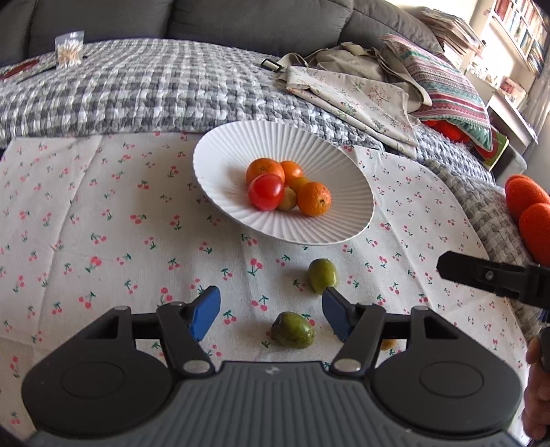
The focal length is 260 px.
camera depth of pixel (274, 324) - 7.7 inches
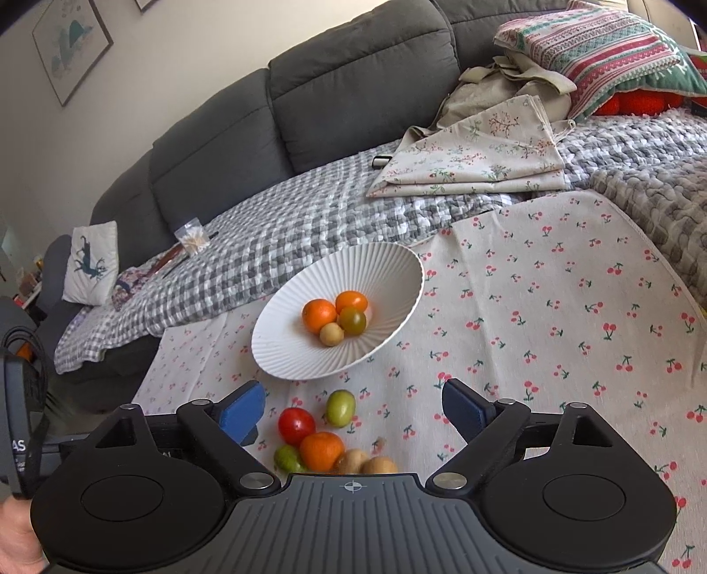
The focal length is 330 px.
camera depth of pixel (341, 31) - 28.8 inches
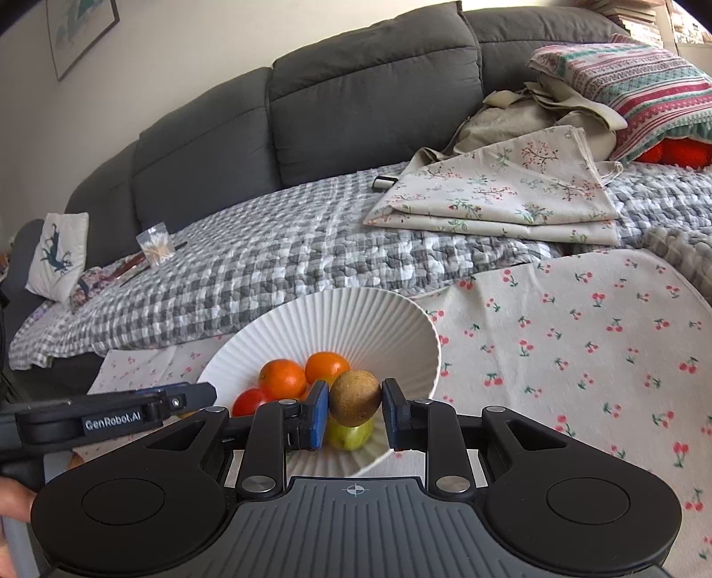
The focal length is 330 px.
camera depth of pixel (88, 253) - 38.4 inches
